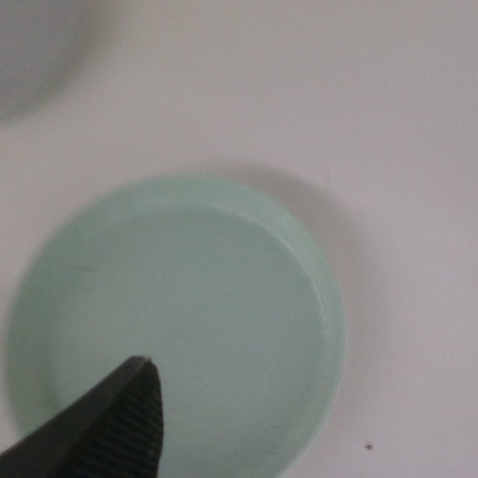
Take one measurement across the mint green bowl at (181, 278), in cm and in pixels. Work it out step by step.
True size ≈ 18.7 cm
Opposite edges: (26, 275), (338, 375)
Apparent size = √((338 − 26)² + (375 − 275)²) = 328 px
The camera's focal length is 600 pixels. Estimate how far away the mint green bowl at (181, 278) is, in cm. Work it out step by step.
Depth = focal length × true size ÷ apparent size = 600 × 18.7 ÷ 328 = 34.2 cm
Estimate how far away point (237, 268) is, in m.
0.35
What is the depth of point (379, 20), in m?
0.40
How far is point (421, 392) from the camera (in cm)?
31.9
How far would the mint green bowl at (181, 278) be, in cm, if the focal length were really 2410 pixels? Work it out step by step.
Depth = focal length × true size ÷ apparent size = 2410 × 18.7 ÷ 328 = 137.4 cm
